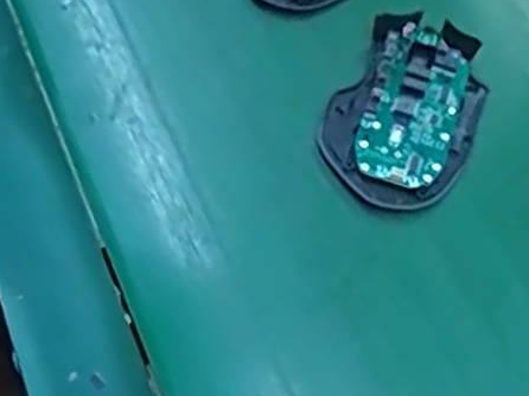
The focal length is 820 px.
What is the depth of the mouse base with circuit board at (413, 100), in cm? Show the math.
Opposite edges: (455, 26), (358, 200)
Physical span ~ 10.2 cm
Span in the image = sqrt((455 - 358)**2 + (200 - 26)**2) = 199 px
Depth = focal length * physical span / span in the image = 820 * 10.2 / 199 = 42.0 cm
